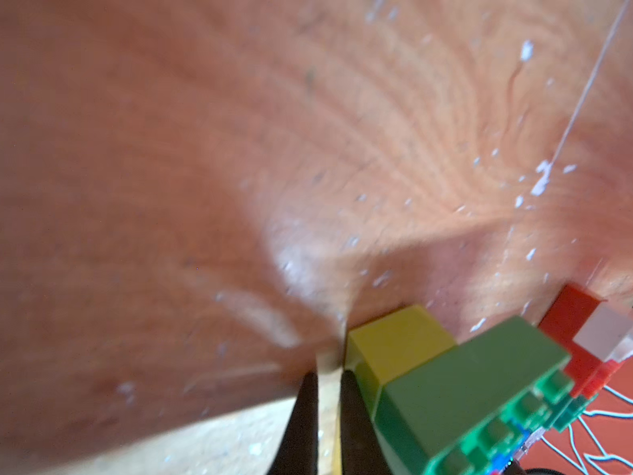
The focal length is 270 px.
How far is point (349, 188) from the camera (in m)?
0.068
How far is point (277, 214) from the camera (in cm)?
6.2
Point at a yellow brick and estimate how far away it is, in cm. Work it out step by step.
Location: (398, 341)
Edge pixels: (355, 376), (430, 315)
Size in pixels = √((430 - 355)² + (376 - 315)²) = 97 px
Real size ≈ 3.4 cm
Depth = focal length × real size / size in pixels = 270 × 3.4 / 97 = 9.5 cm
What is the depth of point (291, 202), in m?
0.062
